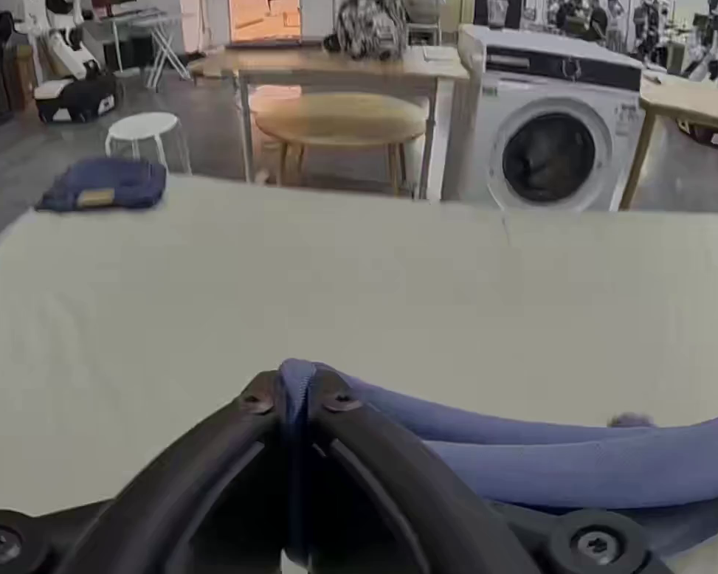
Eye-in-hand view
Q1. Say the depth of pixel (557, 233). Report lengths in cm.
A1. 81.4 cm.

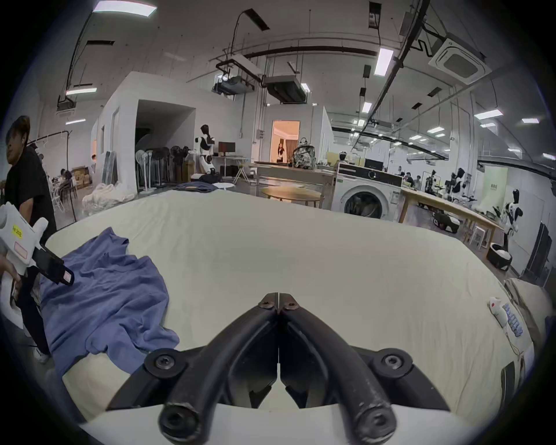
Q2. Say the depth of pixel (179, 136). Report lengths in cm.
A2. 428.1 cm.

